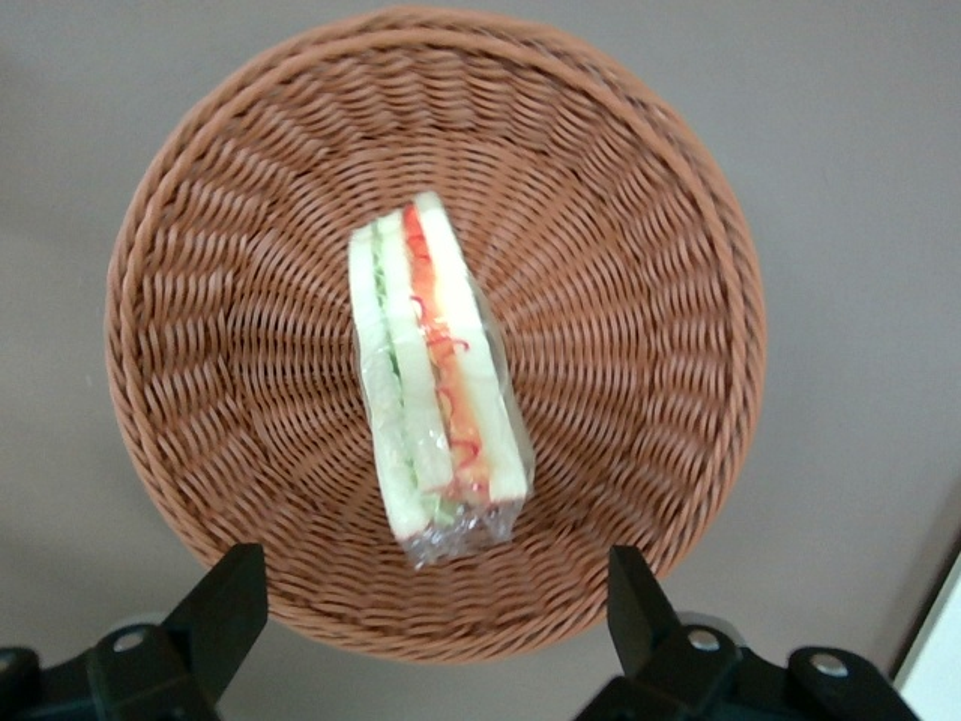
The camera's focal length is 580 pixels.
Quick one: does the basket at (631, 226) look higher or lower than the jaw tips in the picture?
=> Higher.
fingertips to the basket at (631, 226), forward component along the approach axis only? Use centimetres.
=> 13.5
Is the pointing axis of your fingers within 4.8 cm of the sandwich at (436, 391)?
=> Yes.
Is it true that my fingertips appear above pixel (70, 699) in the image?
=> Yes.
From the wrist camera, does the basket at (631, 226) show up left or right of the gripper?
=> right
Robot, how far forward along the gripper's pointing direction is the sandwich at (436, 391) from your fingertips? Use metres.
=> 0.050
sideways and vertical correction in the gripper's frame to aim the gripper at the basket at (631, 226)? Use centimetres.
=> right: 8.4; up: 10.0
